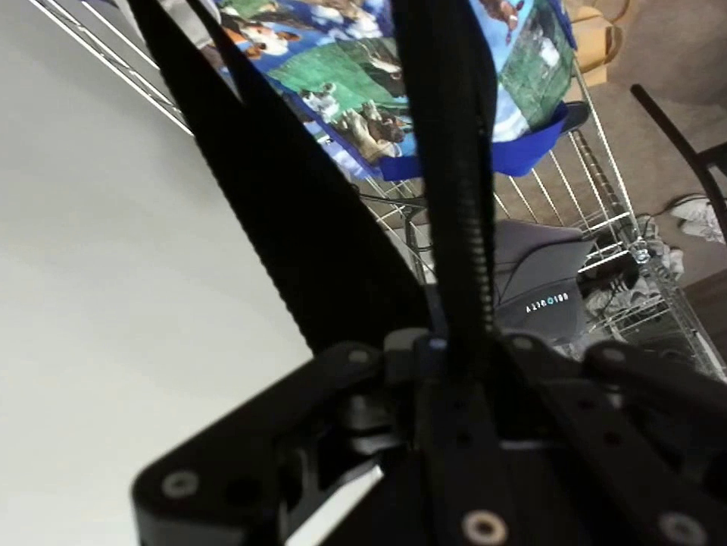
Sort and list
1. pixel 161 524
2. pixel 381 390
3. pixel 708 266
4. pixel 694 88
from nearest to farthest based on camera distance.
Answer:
pixel 161 524 → pixel 381 390 → pixel 694 88 → pixel 708 266

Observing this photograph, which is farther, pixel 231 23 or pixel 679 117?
pixel 679 117

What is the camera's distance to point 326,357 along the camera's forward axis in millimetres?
123

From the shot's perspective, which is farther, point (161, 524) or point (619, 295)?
point (619, 295)

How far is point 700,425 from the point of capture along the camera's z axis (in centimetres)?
10.6

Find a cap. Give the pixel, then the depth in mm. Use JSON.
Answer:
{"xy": [544, 293], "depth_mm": 867}

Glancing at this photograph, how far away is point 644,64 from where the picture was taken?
6.021ft

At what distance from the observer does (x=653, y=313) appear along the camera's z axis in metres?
2.249

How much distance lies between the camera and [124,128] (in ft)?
3.110

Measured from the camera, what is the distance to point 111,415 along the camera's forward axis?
2.307 feet

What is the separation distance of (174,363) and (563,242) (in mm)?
599

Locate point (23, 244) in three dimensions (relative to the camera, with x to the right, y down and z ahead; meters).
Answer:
(-0.444, -0.037, 0.717)

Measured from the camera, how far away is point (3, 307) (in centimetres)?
66.3

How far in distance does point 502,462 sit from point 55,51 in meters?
1.063

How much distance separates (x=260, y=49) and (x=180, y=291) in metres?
0.487

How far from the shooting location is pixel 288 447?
0.322 feet

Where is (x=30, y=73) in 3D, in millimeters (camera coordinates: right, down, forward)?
(-518, -310, 854)

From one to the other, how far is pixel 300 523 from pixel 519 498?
0.146ft
